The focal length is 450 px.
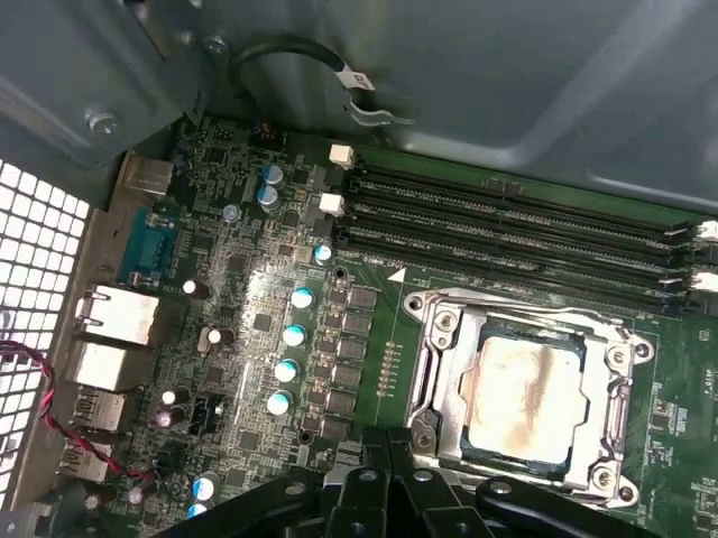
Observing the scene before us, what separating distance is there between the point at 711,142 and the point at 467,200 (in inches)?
3.23

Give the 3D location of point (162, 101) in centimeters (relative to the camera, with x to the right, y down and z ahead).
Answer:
(-5.7, -5.1, 13.0)

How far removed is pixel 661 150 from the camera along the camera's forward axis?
152 mm

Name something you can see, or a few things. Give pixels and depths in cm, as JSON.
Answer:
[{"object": "green motherboard", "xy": [258, 279], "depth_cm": 18.2}, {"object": "cpu cover", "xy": [438, 388], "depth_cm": 17.2}]

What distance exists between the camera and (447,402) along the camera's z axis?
17.1 cm

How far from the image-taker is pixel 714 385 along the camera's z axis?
178 mm

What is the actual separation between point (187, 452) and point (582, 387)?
0.15 m

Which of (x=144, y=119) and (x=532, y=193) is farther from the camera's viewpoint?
(x=532, y=193)

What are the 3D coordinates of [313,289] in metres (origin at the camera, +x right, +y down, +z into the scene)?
(-0.017, 0.006, 0.182)

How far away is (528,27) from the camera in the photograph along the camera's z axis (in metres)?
0.11

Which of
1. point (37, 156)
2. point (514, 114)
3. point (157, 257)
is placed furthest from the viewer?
point (157, 257)

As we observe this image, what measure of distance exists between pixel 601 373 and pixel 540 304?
0.04 metres

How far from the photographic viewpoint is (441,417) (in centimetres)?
17.0

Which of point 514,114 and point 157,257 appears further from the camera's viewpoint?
point 157,257

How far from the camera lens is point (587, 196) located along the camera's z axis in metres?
0.19

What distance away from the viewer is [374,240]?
183 mm

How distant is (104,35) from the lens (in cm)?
10.2
